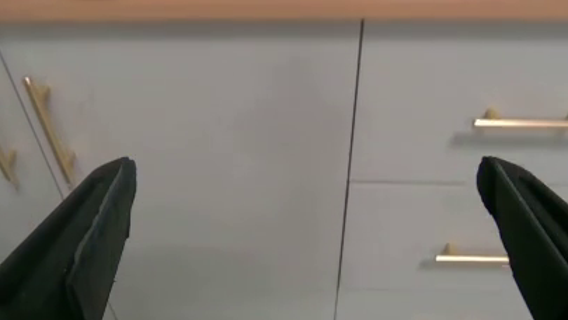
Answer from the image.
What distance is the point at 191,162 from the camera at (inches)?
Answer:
22.5
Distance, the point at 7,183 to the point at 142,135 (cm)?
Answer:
23.4
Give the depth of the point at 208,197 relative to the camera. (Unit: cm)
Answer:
61.0
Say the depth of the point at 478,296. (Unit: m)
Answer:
0.740
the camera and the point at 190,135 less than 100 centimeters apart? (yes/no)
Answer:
yes
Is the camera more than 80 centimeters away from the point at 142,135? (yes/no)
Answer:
no
